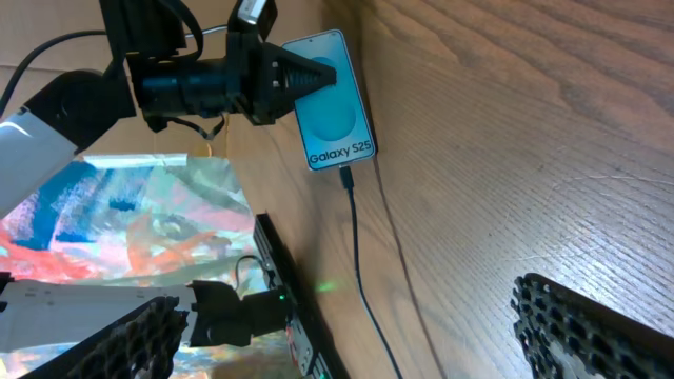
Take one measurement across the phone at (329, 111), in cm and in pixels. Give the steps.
Actual span ≈ 14.3 cm
Edges: (310, 36), (344, 165)
Span in pixels = √((344 − 310)² + (165 − 36)²) = 133 px
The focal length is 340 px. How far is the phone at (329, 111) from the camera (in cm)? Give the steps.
Distance from the camera = focal length × actual span ÷ span in pixels = 340 × 14.3 ÷ 133 = 36.6 cm
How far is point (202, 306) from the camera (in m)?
0.440
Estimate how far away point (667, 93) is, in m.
0.153
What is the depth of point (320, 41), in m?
0.359
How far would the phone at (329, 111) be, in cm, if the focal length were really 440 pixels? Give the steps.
Distance from the camera = focal length × actual span ÷ span in pixels = 440 × 14.3 ÷ 133 = 47.3 cm
